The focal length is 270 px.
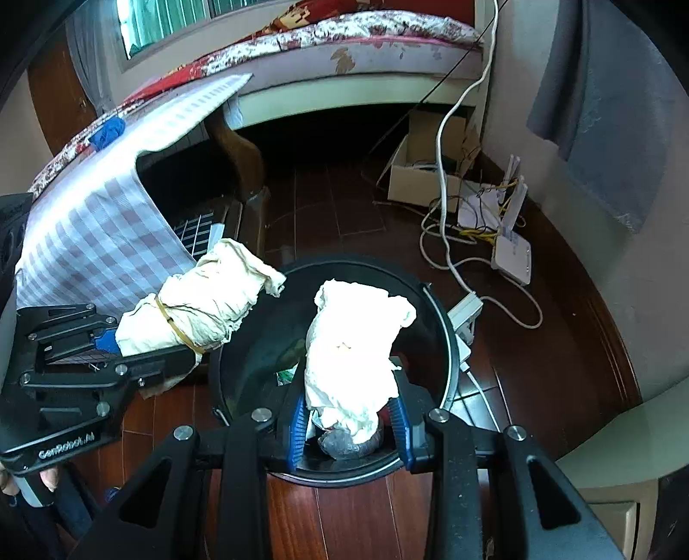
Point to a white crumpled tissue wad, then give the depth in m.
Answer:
[353, 344], 0.101 m

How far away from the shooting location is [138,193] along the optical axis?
0.426ft

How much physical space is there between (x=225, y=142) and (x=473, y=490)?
2.312 feet

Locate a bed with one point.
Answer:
(345, 51)

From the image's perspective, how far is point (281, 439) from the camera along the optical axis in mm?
70

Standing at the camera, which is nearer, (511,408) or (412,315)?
(412,315)

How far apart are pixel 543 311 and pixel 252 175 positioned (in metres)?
0.796

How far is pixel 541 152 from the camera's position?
0.486 m

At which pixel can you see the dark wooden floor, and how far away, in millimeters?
(336, 202), 742 millimeters

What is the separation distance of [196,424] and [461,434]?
0.531 m

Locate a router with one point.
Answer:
[512, 254]

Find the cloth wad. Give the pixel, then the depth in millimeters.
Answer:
(206, 302), 126 millimeters

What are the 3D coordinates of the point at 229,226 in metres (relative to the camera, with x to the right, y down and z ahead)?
(-0.293, -0.175, 0.601)

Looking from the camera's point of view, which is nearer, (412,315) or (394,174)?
(412,315)

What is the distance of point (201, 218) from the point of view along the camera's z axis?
0.639 metres

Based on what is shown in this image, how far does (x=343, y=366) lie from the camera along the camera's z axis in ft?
0.303

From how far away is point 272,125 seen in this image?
2.392 ft

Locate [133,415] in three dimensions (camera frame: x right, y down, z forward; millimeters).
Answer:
(-498, 277, 421)

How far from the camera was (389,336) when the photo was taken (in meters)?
0.113

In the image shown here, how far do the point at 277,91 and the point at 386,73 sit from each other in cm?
29.6

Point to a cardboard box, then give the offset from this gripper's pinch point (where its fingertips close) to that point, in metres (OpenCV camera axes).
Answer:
(424,172), offset (0.200, -0.358, 0.482)

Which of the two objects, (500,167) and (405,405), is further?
(500,167)

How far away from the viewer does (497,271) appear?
1.793ft
